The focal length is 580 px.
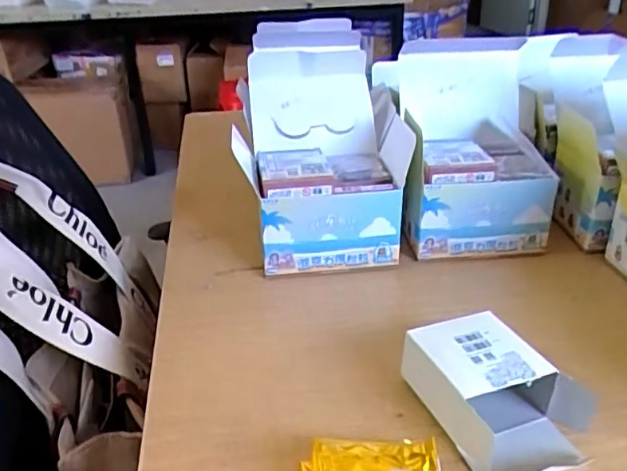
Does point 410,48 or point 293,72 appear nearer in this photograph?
point 410,48

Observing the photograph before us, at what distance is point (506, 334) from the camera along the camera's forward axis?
425 mm

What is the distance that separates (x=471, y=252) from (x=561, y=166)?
165 millimetres

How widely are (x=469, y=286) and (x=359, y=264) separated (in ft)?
0.367

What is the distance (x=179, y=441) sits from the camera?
400mm

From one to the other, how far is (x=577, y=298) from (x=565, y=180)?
15.6 cm

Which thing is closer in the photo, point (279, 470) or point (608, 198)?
point (279, 470)

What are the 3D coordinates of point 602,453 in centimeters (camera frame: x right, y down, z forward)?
(19.0, 14.3, 38.3)

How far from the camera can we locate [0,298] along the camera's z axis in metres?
0.477

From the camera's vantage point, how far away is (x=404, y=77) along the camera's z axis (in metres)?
0.643

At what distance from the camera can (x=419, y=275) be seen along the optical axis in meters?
0.600

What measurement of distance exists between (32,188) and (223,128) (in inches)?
20.75

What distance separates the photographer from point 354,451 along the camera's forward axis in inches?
14.42

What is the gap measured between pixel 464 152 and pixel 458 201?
55 millimetres

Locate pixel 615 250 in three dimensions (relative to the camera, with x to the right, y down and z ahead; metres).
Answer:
(0.301, 0.015, 0.579)

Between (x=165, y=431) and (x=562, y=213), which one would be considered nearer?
(x=165, y=431)

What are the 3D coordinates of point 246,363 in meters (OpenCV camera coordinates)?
(-0.055, 0.104, 0.472)

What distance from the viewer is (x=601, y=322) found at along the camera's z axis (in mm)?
516

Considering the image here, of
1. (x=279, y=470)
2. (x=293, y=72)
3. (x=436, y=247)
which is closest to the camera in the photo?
(x=279, y=470)

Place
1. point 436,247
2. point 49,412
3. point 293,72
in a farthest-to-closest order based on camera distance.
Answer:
point 293,72 → point 436,247 → point 49,412

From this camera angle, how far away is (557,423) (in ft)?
1.330

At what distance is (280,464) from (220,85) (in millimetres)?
2221

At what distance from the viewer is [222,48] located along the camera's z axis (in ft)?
7.187
